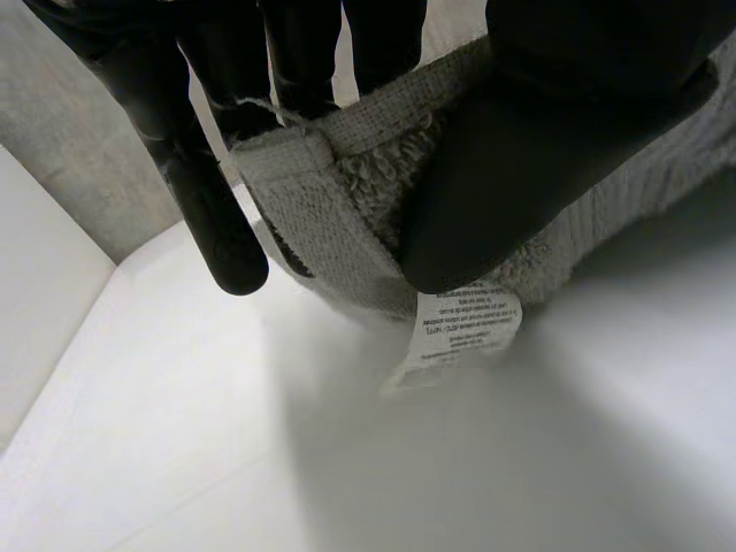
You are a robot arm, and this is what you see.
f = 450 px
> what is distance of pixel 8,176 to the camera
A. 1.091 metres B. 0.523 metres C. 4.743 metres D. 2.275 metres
B
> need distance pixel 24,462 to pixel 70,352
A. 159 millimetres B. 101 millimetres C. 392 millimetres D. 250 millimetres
A
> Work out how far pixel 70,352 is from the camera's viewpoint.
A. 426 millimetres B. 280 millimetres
A
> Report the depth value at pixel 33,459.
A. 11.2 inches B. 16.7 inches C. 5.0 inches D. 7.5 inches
A
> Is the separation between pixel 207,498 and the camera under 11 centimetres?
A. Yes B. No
B
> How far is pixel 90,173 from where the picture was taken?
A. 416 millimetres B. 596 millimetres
B
